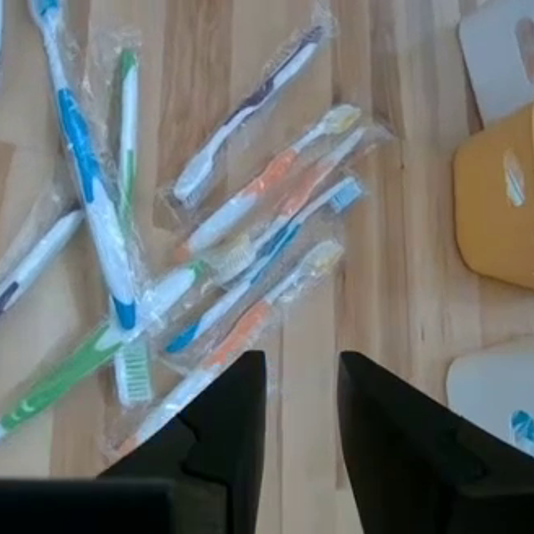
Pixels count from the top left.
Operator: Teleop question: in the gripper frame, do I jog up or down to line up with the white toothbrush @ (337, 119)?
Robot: up
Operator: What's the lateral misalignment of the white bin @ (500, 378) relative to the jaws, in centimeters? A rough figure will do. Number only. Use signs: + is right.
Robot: 17
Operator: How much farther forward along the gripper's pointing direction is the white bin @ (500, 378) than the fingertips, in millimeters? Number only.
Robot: 231
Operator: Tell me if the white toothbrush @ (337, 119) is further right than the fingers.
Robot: yes
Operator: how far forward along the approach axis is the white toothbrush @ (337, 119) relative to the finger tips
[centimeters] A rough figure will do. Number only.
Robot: 28
